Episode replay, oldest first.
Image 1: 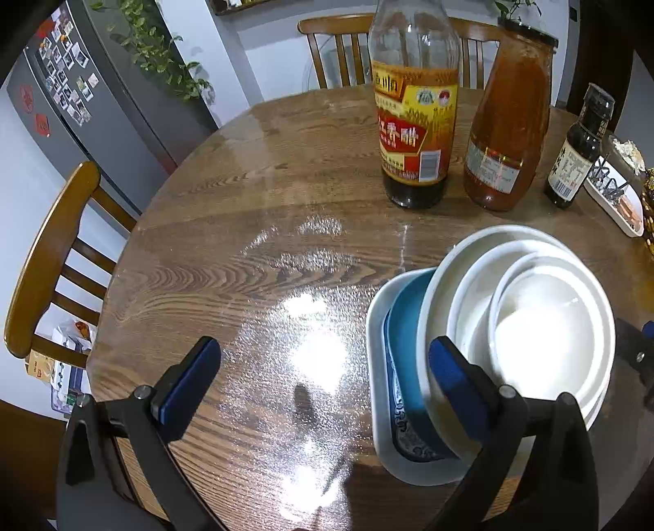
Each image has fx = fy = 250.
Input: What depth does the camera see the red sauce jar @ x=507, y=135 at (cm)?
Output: 13.6 cm.
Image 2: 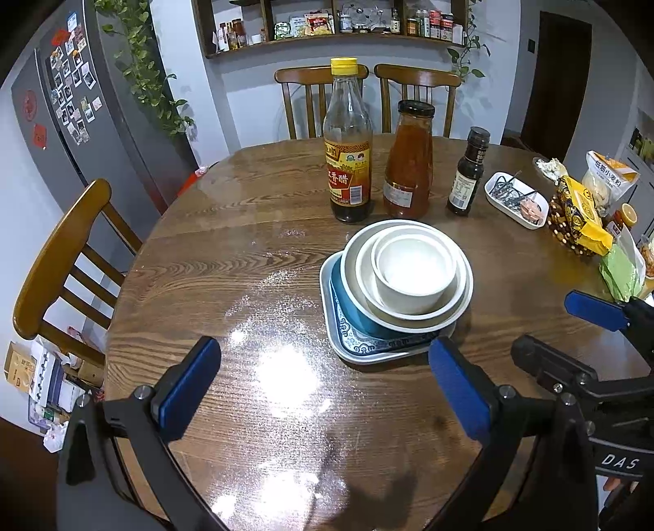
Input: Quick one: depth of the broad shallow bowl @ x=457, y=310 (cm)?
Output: 21.7 cm.
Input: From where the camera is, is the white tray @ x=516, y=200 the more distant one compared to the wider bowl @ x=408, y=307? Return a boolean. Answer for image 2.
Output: True
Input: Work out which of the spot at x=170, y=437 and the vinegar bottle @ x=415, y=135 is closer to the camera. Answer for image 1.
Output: The spot at x=170, y=437.
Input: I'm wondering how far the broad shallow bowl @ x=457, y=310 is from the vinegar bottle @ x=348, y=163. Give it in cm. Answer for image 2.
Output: 21.8 cm.
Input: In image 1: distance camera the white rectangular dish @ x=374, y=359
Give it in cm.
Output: 15.5 cm.
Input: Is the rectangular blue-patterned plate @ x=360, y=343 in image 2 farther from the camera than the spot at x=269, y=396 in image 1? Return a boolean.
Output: True
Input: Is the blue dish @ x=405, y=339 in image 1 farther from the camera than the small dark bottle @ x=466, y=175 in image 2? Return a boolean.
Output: False
